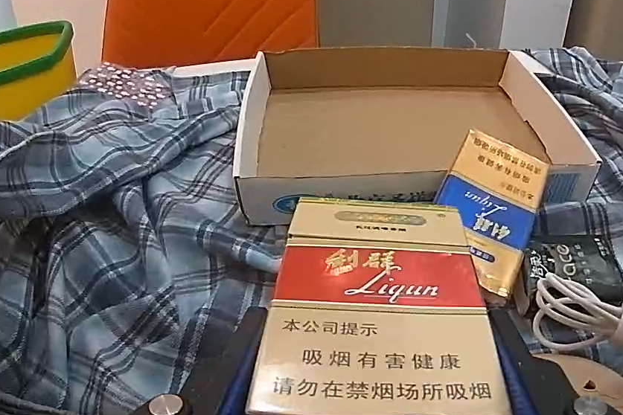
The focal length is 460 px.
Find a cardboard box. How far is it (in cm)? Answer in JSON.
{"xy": [376, 370], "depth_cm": 9.3}
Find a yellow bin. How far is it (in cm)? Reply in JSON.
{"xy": [4, 74], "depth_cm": 29.3}
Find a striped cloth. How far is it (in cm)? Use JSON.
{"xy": [74, 292], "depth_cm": 22.8}
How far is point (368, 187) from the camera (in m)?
0.268
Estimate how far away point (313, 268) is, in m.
0.120
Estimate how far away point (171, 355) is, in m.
0.203
